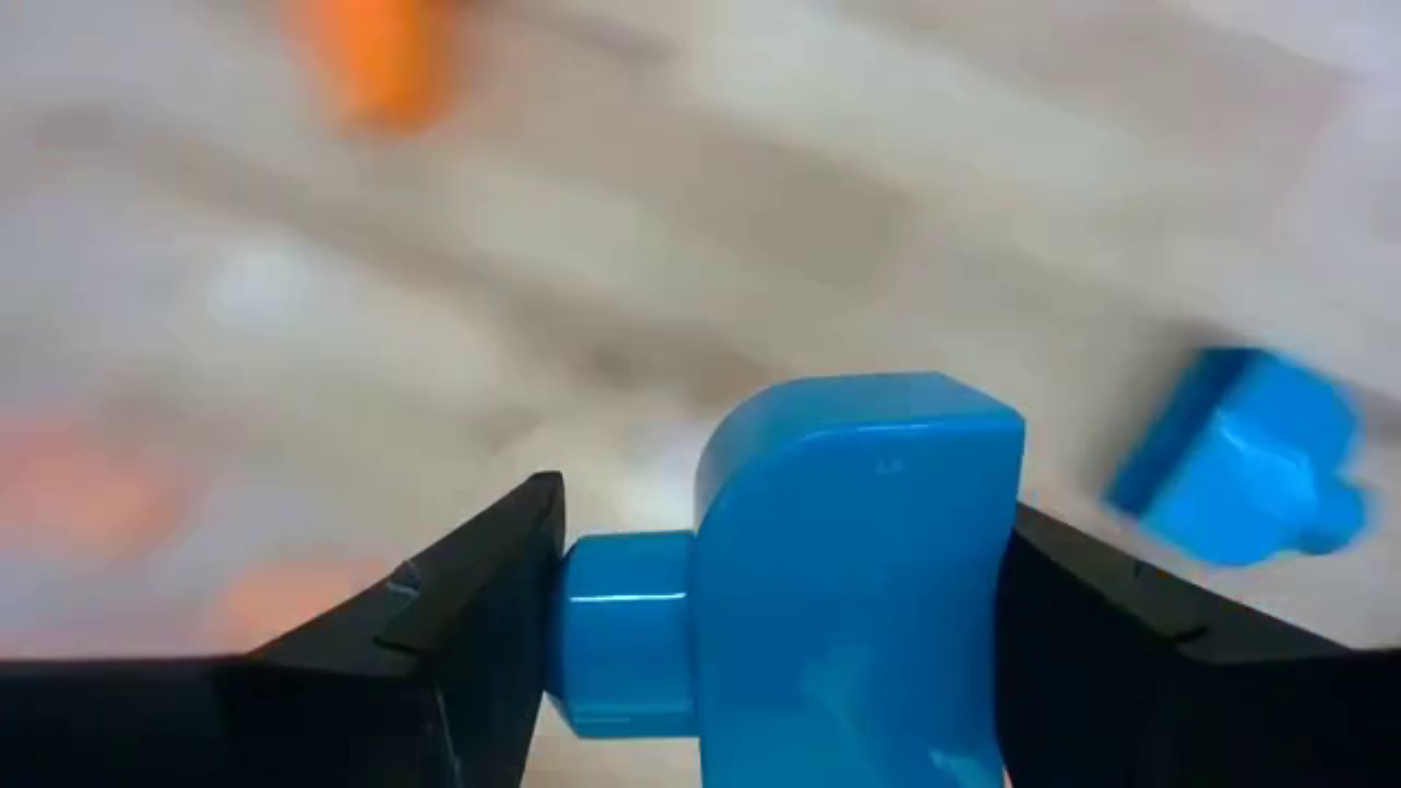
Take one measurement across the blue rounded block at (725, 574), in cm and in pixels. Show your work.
True size ≈ 5.3 cm
Opposite edges: (566, 564), (992, 592)
Size in the image = sqrt((992 - 566)^2 + (592 - 564)^2) = 427 px
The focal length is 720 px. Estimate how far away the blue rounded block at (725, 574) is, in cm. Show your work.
Depth = focal length * true size / size in the image = 720 * 5.3 / 427 = 8.9 cm
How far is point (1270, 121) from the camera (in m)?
0.221
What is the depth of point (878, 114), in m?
0.234
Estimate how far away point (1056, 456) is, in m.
0.239
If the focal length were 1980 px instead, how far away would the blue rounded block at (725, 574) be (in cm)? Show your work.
Depth = focal length * true size / size in the image = 1980 * 5.3 / 427 = 24.6 cm
